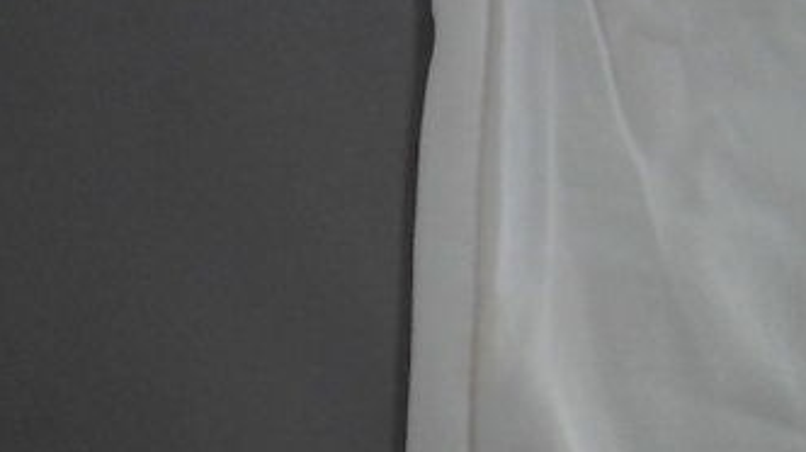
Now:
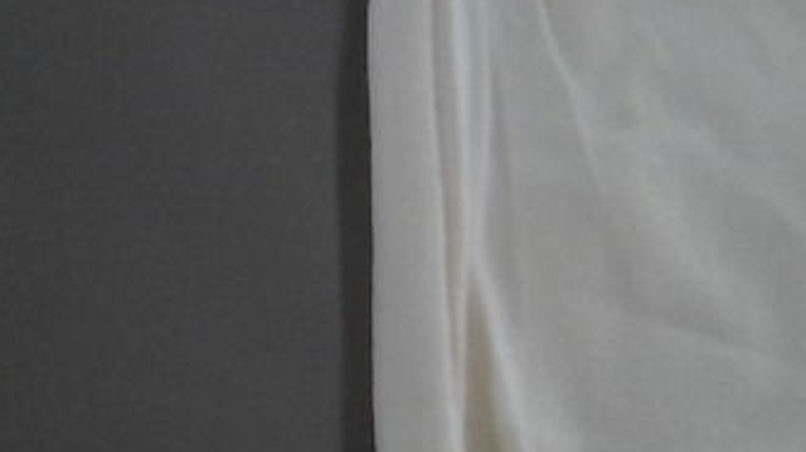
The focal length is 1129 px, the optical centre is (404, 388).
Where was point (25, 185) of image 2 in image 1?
[158, 244]
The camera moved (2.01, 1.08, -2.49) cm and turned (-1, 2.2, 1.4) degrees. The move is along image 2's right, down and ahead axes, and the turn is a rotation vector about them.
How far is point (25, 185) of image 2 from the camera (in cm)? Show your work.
In image 1: (158, 244)
Lens distortion: small
With the camera's turn undone = (158, 244) rotated by (1, -2.2, -1.4) degrees = (108, 229)
Parallax in x = 108 - 25 = 83 px
Pixels from centre = 108 - 404 = -296 px
Depth = (focal length · move right - pixels from centre · move ahead) / parallax = (1129 · 2.01 - (-296) · (-2.49)) / 83 = (2269.29 - 737.04) / 83 = 1532.25 / 83 = 18.5 cm
